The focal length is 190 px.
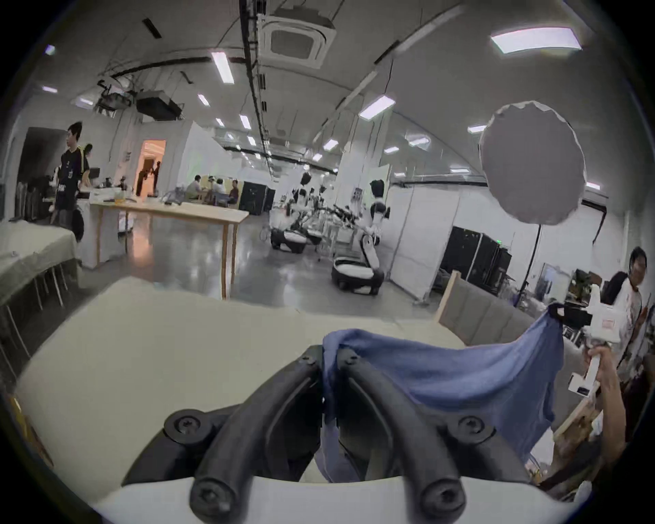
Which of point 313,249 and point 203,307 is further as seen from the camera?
point 313,249

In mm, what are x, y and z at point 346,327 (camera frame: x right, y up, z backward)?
(96, -326, -935)

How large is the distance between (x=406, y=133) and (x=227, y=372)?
8.133 m

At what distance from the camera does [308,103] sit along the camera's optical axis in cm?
544.5

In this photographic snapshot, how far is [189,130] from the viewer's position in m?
4.102

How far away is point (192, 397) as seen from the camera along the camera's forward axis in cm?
35.0

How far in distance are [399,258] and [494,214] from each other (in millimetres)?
4801

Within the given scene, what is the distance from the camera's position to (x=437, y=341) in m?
0.937

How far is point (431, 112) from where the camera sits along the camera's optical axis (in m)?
4.296

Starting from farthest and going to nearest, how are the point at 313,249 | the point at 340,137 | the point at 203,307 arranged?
the point at 340,137 > the point at 313,249 > the point at 203,307

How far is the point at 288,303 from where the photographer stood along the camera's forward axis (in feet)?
6.309

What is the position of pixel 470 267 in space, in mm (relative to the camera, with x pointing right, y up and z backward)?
(2949, -101, -3297)

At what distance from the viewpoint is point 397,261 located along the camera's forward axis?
131.22 inches

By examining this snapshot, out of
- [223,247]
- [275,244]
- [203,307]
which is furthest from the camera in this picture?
[275,244]

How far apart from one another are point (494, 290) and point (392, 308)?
11.139 feet

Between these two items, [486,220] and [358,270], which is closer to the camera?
[358,270]

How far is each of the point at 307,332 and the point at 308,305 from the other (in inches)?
47.22

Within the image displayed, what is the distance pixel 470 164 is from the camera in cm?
617.7

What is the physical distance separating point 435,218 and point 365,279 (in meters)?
1.466

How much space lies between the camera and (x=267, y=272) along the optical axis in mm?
2551

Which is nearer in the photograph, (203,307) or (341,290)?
(203,307)

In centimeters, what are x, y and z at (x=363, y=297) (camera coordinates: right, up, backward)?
(47.6, -47.0, -252.7)

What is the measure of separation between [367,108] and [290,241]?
10.809ft
